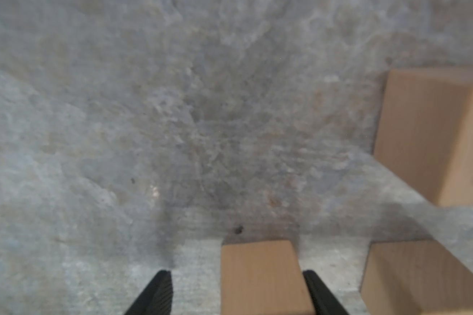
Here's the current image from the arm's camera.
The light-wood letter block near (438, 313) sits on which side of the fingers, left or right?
Right

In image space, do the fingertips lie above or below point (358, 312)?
Above

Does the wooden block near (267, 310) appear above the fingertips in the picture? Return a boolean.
False

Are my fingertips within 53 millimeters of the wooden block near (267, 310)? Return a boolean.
True

